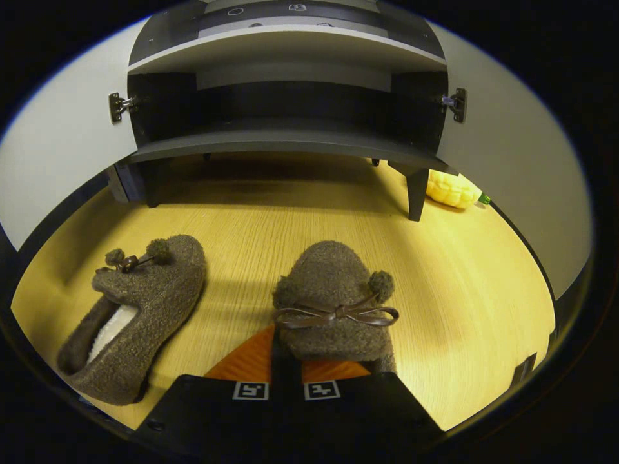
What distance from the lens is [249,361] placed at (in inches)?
3.30

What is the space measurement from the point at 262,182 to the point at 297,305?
0.30m

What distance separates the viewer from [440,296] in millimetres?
190

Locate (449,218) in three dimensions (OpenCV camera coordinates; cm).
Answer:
(26.9, -3.1, 32.2)

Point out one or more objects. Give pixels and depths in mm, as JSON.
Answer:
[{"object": "shoe cabinet", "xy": [283, 138], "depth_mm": 218}]

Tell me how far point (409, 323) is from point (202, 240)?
263 mm

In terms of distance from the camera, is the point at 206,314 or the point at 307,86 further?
the point at 307,86

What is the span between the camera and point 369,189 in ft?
1.20

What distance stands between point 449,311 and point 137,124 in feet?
1.69

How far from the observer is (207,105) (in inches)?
15.04

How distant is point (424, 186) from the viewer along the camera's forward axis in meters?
0.27

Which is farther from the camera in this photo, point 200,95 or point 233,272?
point 200,95

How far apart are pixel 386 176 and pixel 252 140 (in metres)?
0.33

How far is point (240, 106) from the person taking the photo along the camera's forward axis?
15.92 inches

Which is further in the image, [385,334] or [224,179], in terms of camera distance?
[224,179]

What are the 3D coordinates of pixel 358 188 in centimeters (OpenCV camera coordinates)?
(9.2, -9.2, 36.7)

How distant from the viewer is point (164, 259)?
0.443ft

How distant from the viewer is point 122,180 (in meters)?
0.27
